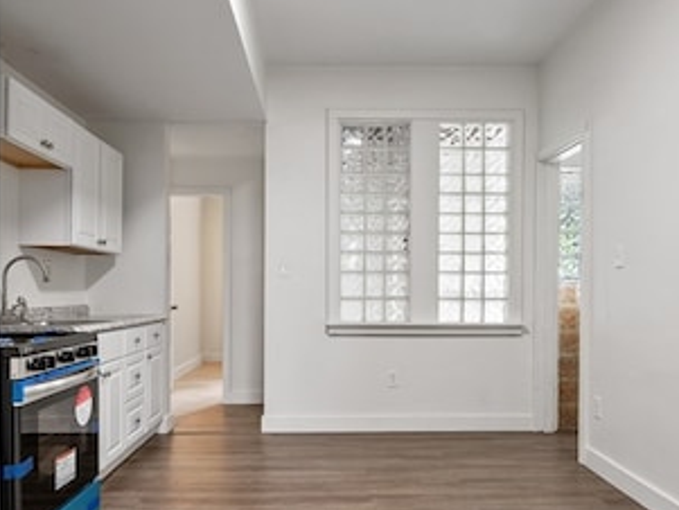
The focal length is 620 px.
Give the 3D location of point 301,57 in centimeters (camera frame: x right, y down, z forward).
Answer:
(-26, -134, 438)

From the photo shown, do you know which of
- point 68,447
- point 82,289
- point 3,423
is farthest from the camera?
point 82,289

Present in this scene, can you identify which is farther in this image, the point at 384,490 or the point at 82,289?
the point at 82,289

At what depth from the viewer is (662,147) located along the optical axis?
2.81 metres

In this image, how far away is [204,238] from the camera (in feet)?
29.6

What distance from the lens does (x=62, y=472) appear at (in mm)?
2299

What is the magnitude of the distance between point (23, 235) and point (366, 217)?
2.23m

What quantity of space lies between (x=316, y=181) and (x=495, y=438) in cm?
217

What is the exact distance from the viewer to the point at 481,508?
9.15 ft

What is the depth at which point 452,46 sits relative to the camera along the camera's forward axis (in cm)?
415

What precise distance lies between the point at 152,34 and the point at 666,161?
242 cm

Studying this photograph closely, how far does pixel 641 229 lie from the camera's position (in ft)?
9.73

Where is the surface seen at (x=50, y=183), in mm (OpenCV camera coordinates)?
(-1657, -396, 3624)

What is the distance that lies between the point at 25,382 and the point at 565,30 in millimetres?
3521

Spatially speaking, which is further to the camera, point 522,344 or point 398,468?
point 522,344

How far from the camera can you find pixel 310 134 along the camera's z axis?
449 centimetres

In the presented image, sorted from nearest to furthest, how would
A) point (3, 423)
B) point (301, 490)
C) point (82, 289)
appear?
point (3, 423), point (301, 490), point (82, 289)

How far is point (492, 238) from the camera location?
4.52 meters

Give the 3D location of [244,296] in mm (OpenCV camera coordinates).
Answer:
(-895, 412, 5902)

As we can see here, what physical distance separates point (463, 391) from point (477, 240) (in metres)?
1.09

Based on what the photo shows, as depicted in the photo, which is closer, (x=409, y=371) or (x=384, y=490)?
(x=384, y=490)

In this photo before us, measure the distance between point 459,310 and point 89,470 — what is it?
2.77m

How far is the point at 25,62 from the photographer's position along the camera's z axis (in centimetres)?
345
